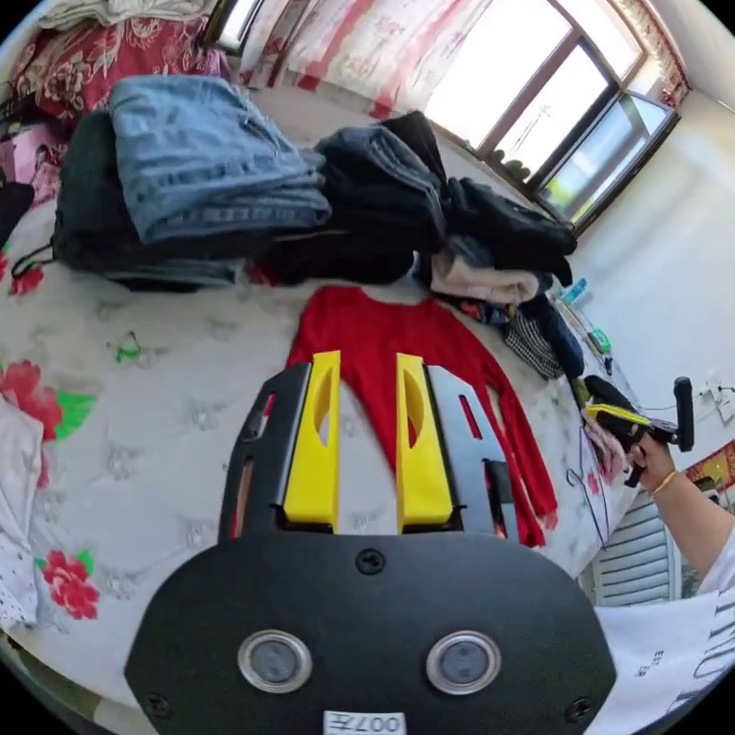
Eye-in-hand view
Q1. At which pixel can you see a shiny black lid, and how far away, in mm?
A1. not in view

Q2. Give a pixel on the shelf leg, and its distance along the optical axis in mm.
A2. not found

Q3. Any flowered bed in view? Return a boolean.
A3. true

